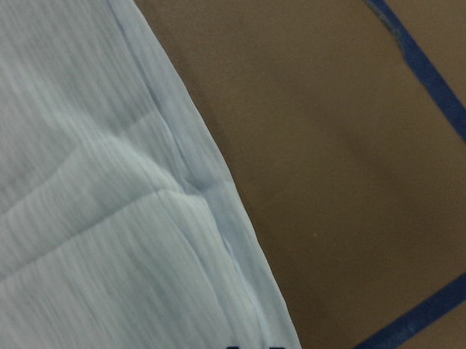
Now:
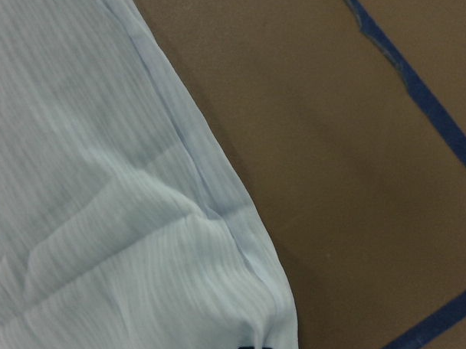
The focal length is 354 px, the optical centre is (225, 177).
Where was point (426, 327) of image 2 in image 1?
[419, 314]
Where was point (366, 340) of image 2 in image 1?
[354, 328]
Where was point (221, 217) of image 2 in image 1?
[200, 193]
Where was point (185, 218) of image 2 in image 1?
[157, 193]
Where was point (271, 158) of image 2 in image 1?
[256, 129]
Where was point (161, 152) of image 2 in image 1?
[135, 121]
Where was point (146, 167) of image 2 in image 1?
[117, 136]
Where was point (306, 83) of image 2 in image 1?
[296, 48]
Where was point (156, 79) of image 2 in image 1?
[131, 40]
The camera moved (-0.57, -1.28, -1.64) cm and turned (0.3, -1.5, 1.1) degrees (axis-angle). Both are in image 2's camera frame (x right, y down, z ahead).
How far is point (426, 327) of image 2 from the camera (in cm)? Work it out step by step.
Same point in image 1: (419, 314)
Lens distortion: small
With the camera's turn undone = (419, 314) rotated by (-0.3, 1.5, -1.1) degrees = (434, 314)
Shift in y = 314 - 327 = -13 px
Pixels from centre = 314 - 177 = 137 px
Depth = (focal length * move down - pixels from centre * move ahead) / shift = (354 * (-1.28) - 137 * (-1.64)) / (-13) = (-453.12 - (-224.68)) / (-13) = -228.44 / (-13) = 17.6 cm
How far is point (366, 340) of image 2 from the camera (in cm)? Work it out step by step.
Same point in image 1: (354, 328)
Lens distortion: small
With the camera's turn undone = (354, 328) rotated by (-0.3, 1.5, -1.1) degrees = (368, 329)
Shift in y = 329 - 340 = -11 px
Pixels from centre = 329 - 177 = 152 px
Depth = (focal length * move down - pixels from centre * move ahead) / shift = (354 * (-1.28) - 152 * (-1.64)) / (-11) = (-453.12 - (-249.28)) / (-11) = -203.84 / (-11) = 18.5 cm
